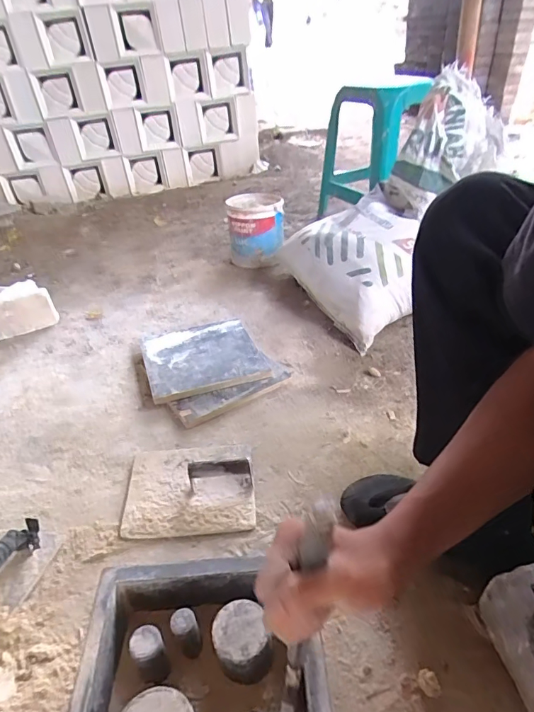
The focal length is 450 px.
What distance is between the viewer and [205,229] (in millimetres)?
1689

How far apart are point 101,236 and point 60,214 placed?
1.172 feet

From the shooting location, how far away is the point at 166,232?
172.3cm

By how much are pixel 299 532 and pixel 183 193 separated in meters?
2.026

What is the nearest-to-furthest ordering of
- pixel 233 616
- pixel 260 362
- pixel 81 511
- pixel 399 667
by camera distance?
1. pixel 233 616
2. pixel 399 667
3. pixel 81 511
4. pixel 260 362

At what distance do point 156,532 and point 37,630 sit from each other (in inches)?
7.25

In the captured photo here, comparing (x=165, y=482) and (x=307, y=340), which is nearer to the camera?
(x=165, y=482)

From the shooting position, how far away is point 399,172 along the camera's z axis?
1.049 metres

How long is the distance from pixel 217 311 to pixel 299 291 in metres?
0.231

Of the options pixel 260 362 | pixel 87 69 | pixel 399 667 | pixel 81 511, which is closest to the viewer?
pixel 399 667

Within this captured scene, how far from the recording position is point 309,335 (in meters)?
1.078

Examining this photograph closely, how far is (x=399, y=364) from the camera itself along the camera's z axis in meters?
0.974

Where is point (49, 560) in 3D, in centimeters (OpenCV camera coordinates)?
(-31.3, 29.5, 64.6)

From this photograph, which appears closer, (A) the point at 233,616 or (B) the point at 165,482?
(A) the point at 233,616

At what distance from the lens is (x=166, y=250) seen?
5.132 ft

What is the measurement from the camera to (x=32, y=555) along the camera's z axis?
640 mm

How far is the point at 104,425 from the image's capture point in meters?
0.868

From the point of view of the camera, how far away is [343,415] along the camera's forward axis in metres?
0.867

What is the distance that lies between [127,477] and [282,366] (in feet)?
1.274

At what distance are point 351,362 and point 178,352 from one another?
0.390 meters

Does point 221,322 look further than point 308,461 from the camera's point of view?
Yes

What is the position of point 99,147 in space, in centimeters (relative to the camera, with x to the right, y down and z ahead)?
(-77.3, -96.2, 207.1)

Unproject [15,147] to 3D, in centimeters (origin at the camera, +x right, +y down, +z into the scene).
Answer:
(-102.3, -84.8, 182.5)
